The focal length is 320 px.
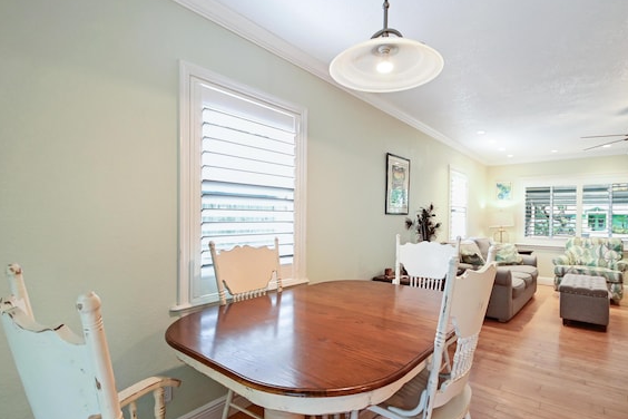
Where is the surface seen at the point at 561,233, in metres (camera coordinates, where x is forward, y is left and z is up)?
(6.07, -4.95, -0.48)

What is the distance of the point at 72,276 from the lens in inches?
59.2

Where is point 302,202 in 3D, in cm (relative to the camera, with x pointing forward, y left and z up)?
(257, 9, 6)

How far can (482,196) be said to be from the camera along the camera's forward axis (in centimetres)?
672

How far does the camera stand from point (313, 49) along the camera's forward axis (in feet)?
8.18

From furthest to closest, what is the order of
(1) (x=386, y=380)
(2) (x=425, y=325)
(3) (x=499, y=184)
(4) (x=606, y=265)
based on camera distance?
(3) (x=499, y=184) → (4) (x=606, y=265) → (2) (x=425, y=325) → (1) (x=386, y=380)

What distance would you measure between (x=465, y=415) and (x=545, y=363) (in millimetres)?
2022

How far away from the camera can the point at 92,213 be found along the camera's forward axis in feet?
5.13

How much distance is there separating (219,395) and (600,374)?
3.04 meters

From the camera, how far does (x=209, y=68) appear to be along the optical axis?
2015mm

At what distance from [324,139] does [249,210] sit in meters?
1.03

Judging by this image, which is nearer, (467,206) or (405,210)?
(405,210)

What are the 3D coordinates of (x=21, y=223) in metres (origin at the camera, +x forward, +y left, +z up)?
(1.39, 1.23, -0.06)

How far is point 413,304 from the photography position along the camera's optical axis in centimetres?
169

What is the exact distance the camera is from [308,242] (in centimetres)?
267

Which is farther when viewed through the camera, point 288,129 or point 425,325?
point 288,129

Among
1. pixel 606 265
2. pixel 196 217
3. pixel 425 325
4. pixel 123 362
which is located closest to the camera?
pixel 425 325

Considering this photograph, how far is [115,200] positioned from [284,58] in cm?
159

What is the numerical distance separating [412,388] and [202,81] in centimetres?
203

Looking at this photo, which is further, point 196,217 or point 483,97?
point 483,97

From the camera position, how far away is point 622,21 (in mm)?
1958

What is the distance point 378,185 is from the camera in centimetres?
353

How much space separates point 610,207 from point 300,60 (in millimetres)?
6493
